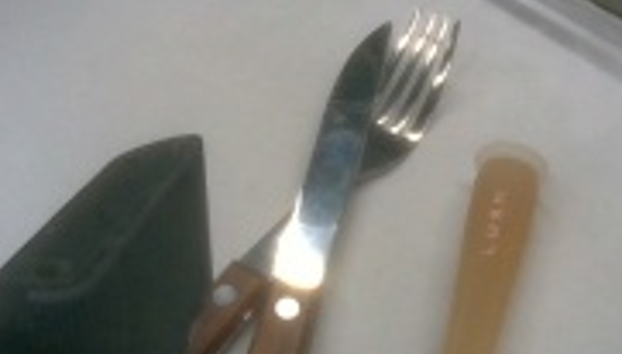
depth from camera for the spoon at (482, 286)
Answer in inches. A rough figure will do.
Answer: 7
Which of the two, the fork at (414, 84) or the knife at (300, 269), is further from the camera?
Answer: fork
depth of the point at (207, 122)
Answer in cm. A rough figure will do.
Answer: 25
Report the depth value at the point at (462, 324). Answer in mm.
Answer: 180
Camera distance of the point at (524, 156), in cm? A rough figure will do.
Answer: 22
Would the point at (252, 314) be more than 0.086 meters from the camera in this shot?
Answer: yes
